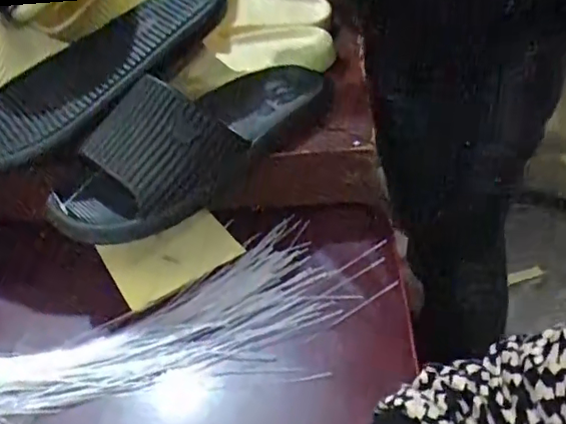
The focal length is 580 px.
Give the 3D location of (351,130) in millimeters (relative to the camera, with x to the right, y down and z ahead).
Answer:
(60, -72, 511)

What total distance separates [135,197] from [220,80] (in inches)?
6.59

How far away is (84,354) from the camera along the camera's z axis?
457 mm

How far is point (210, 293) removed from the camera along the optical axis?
0.50 metres

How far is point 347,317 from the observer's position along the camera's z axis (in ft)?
1.54

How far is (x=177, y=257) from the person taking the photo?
54.4cm

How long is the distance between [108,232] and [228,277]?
0.11 metres

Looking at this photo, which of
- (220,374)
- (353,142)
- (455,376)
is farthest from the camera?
(353,142)

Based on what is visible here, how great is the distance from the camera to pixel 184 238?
20.93 inches

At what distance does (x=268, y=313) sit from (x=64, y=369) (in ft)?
0.55

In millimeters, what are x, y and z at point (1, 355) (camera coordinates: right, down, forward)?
(-221, 113, 454)

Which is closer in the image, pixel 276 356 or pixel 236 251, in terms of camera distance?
pixel 276 356

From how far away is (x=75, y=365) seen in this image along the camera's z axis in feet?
1.48

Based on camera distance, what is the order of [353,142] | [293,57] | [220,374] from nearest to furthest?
[220,374]
[353,142]
[293,57]

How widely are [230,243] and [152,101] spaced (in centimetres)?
15.2

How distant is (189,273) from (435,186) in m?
0.26

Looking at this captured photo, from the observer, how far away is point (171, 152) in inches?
18.79

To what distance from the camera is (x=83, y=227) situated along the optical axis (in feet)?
1.55

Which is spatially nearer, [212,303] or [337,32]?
[212,303]

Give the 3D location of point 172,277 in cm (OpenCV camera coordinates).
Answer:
(-10.5, 6.2, 55.1)

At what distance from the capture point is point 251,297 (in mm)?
499

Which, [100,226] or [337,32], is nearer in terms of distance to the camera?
[100,226]

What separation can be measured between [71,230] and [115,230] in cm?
4.0
